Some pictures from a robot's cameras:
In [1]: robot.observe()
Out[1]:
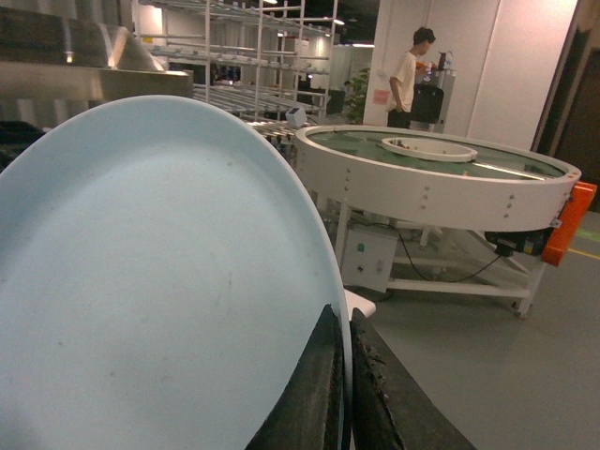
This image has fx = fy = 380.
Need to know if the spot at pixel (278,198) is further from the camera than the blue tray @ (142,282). no
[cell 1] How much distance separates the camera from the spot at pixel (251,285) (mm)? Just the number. 118
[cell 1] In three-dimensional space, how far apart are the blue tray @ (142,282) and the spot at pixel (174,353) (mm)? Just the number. 30
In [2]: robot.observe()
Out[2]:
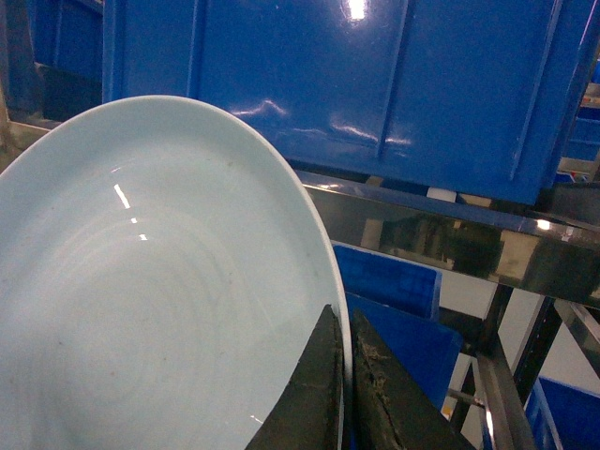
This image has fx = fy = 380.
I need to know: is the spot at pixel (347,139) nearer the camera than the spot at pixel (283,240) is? no
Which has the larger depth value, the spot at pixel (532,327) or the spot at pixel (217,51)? spot at pixel (532,327)
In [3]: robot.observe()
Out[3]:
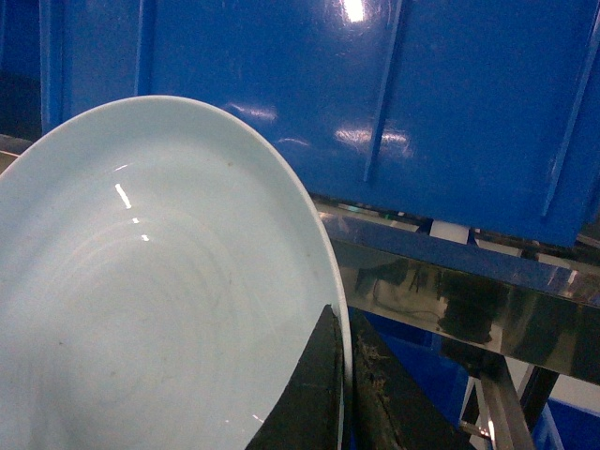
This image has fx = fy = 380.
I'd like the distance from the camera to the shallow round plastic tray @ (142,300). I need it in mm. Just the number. 131
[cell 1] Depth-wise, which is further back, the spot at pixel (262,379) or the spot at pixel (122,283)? spot at pixel (122,283)
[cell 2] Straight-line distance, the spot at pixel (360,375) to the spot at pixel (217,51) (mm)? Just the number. 342
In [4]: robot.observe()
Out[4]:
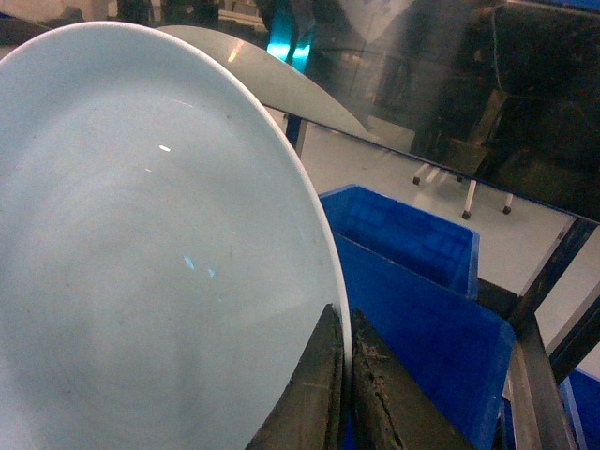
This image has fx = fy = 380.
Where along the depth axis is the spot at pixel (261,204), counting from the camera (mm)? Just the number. 106
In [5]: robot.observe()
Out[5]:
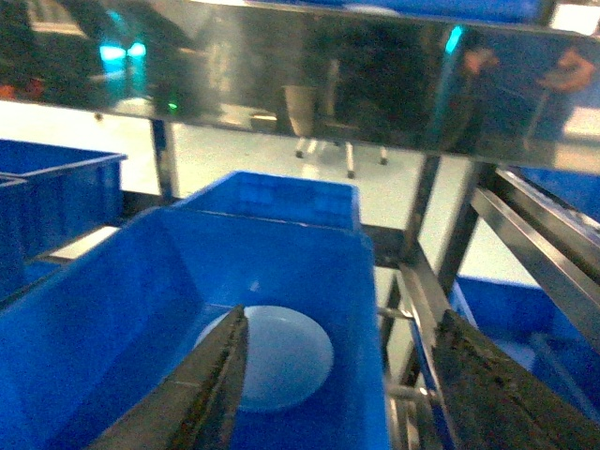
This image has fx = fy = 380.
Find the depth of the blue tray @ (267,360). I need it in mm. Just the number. 517
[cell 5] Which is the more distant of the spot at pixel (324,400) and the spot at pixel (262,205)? spot at pixel (262,205)
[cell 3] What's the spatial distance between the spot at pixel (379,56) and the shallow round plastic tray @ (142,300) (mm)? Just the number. 189
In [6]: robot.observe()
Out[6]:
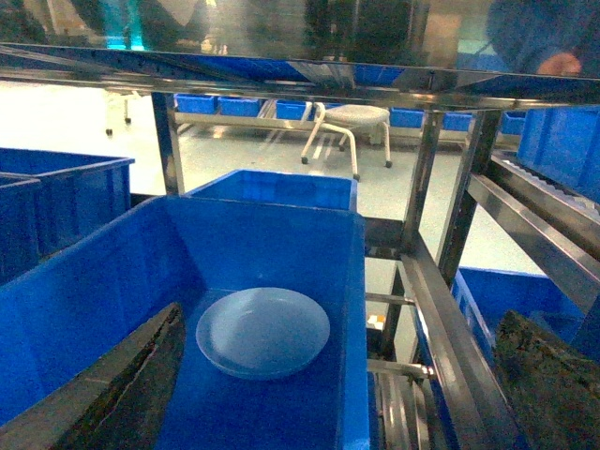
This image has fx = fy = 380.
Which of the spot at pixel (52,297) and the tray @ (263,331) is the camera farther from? tray @ (263,331)
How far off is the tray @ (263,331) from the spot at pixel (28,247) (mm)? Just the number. 523
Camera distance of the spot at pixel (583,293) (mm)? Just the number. 455
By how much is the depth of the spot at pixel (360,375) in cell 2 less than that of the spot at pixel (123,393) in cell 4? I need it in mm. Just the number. 54
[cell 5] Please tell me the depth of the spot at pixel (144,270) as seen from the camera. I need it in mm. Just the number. 535
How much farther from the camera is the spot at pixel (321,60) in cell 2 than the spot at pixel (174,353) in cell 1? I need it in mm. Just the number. 185
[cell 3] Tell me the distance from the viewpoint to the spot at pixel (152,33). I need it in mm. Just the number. 288
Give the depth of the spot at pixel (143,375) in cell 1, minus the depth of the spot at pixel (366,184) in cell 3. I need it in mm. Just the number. -113
